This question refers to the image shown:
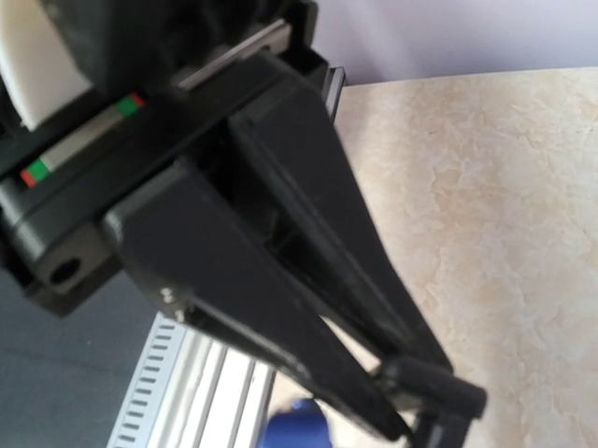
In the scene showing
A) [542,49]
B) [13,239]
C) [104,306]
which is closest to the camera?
[13,239]

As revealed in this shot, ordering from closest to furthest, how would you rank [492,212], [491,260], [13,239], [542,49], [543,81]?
1. [13,239]
2. [491,260]
3. [492,212]
4. [543,81]
5. [542,49]

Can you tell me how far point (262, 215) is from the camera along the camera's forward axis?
0.10m

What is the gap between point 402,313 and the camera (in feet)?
0.31

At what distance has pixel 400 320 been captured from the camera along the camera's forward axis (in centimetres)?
9.5

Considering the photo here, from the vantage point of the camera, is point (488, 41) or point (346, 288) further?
point (488, 41)

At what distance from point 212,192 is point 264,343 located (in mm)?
30

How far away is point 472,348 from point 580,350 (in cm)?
8.0

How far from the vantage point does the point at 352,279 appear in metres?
0.10

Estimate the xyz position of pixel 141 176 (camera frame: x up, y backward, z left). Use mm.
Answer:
(8, -81, 27)

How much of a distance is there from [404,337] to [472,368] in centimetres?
26.9

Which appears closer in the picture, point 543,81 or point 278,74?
point 278,74

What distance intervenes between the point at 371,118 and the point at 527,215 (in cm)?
21.9

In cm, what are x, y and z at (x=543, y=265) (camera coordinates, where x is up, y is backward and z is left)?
(-3.4, -36.1, -20.3)

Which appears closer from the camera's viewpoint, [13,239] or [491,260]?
[13,239]

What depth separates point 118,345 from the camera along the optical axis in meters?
0.43

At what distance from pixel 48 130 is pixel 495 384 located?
1.071 feet

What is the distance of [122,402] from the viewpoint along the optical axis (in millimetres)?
388

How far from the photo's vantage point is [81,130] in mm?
86

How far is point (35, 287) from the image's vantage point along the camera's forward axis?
0.279ft

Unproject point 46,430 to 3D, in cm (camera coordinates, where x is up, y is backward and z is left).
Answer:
(-19.0, -38.8, 22.8)

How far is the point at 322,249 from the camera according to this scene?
0.10m

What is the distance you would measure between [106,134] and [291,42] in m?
0.06
